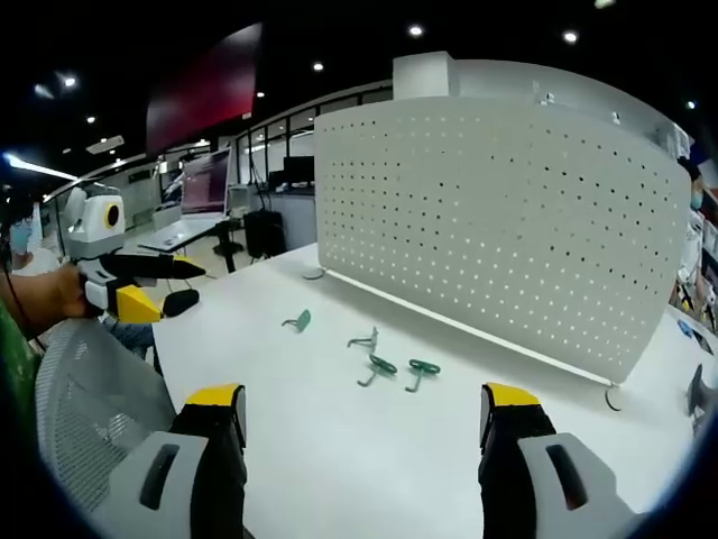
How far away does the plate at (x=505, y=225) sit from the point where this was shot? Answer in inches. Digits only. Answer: 11.0
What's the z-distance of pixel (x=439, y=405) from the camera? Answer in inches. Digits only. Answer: 9.7
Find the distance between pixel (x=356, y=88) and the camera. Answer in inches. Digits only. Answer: 122.6
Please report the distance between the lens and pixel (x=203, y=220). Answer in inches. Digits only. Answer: 27.1
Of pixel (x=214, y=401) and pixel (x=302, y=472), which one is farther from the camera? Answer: pixel (x=302, y=472)
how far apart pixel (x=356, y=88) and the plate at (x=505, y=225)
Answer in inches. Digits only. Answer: 168.6
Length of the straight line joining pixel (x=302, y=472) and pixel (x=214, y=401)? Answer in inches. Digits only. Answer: 6.5
